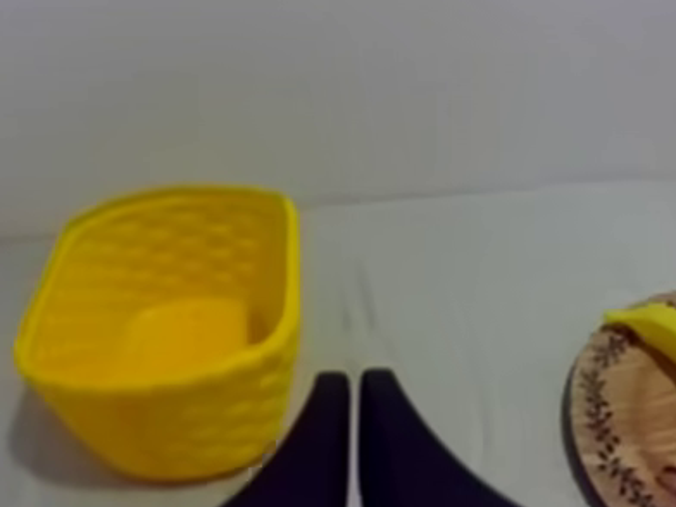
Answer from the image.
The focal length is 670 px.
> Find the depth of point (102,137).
0.691 m.
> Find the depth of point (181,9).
0.630 m.
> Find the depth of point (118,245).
0.549 m.
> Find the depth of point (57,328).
0.469 m.
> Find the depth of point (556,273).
0.632 m.
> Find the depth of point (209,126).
0.698 m.
